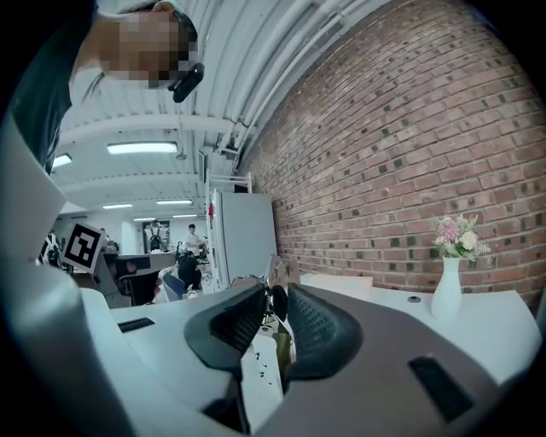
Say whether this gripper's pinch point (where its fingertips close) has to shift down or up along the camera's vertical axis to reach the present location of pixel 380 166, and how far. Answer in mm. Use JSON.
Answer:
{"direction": "up", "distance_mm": 324}

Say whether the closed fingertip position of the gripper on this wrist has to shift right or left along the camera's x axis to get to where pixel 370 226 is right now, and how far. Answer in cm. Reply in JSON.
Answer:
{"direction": "right", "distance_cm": 51.5}

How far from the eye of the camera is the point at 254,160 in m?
1.94

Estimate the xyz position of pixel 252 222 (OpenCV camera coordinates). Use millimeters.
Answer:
(-208, 32, 1215)

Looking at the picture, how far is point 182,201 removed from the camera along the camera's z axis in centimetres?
360.9

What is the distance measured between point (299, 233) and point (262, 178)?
3.219ft

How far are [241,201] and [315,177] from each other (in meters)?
0.69

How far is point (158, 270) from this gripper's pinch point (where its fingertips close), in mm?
204

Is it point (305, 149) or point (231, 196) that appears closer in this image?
point (305, 149)

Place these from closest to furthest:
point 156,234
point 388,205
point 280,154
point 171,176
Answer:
point 388,205
point 280,154
point 156,234
point 171,176

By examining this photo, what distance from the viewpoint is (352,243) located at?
686 millimetres

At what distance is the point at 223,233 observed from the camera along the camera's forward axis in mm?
1065

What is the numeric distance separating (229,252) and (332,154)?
1095 millimetres

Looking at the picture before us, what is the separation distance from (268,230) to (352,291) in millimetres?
937

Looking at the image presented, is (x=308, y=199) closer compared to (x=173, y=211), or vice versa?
(x=308, y=199)

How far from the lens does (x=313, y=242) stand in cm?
96.2

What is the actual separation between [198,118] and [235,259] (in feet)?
7.09

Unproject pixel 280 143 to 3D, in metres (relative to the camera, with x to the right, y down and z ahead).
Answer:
(0.059, -0.828, 1.306)

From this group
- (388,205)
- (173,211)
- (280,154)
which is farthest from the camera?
(173,211)

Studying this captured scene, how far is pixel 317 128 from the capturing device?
853mm

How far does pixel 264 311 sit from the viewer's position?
0.10 metres

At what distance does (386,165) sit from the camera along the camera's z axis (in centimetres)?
50.1

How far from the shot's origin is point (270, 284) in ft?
0.34

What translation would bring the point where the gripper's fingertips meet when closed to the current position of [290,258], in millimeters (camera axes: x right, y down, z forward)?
(159, 329, 1116)

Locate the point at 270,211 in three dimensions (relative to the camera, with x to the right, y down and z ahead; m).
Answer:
(-0.041, -0.080, 1.336)

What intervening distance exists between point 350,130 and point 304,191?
1.801 ft
